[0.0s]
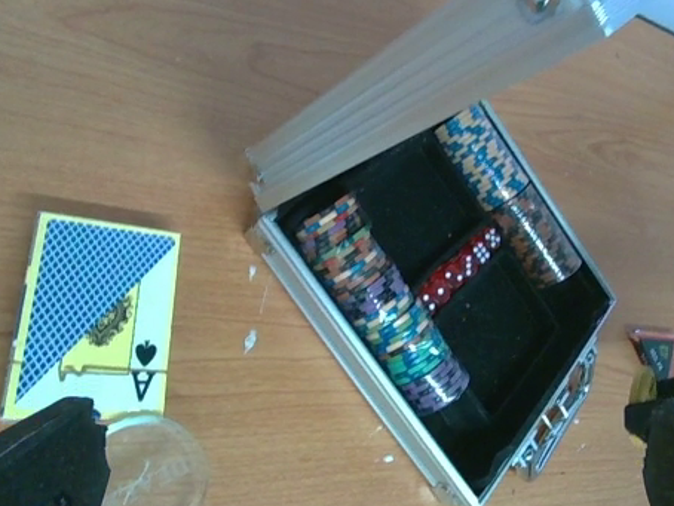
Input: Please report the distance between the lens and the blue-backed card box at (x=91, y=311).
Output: Roughly 27.1 centimeters.
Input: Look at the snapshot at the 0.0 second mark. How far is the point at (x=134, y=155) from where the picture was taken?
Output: Roughly 31.8 centimeters.
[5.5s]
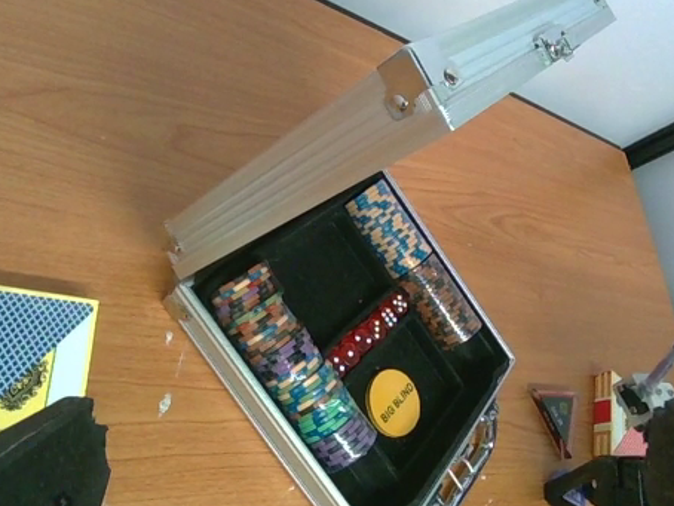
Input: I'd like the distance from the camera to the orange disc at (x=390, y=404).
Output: Roughly 42.0 centimeters.
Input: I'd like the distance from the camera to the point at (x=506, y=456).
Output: Roughly 48.2 centimeters.
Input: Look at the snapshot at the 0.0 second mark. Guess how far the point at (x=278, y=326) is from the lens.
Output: Roughly 33.4 centimeters.
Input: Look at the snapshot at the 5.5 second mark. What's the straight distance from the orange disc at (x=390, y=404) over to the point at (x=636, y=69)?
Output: Roughly 56.1 centimeters.
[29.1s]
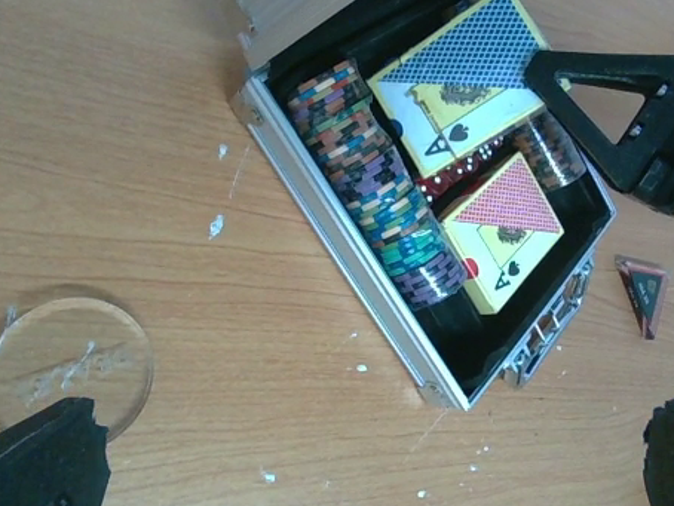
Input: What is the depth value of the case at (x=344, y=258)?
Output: Roughly 30.8 centimeters.
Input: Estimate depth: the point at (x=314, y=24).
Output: Roughly 22.6 centimeters.
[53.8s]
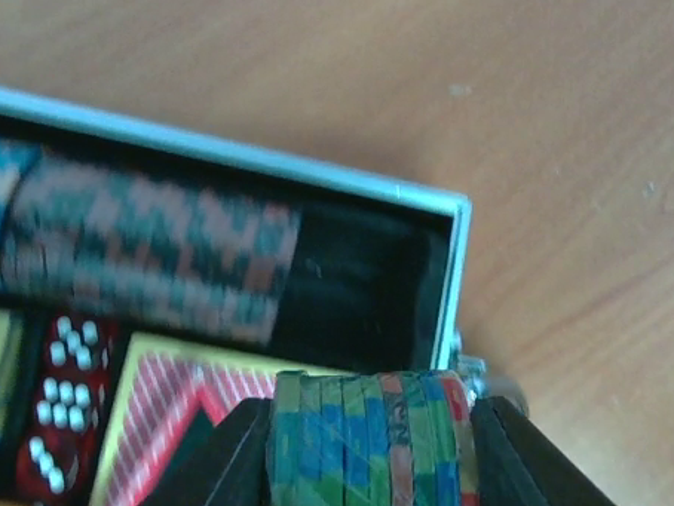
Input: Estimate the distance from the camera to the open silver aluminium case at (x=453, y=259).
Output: Roughly 16.7 centimeters.
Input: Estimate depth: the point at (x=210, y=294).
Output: Roughly 14.9 centimeters.
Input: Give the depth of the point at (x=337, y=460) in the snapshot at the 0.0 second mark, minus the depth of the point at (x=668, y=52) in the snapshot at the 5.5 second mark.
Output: -34.9 centimeters.
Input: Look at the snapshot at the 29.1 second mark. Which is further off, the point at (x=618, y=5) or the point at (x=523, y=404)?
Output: The point at (x=618, y=5).
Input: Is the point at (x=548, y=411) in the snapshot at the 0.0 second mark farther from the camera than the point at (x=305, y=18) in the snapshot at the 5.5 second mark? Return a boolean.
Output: False
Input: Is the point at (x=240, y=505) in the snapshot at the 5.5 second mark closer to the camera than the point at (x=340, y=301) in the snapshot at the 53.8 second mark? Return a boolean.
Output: False
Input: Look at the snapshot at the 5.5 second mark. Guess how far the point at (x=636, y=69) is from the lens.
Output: Roughly 70.5 centimeters.
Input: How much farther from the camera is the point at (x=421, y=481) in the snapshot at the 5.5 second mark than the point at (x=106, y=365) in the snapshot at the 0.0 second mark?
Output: 11.6 centimeters.
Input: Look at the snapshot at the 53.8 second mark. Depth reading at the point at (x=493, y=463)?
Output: Roughly 7.8 centimeters.
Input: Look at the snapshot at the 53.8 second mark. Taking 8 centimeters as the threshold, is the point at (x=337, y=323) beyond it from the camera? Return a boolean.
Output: True
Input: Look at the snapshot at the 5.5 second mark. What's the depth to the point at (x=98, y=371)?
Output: Roughly 32.5 centimeters.
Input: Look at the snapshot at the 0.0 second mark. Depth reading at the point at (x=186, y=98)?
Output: Roughly 34.1 centimeters.
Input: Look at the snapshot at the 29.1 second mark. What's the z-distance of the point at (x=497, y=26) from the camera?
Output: Roughly 29.0 centimeters.
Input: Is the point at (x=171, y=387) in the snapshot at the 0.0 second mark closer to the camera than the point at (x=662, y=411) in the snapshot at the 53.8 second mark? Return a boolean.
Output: False
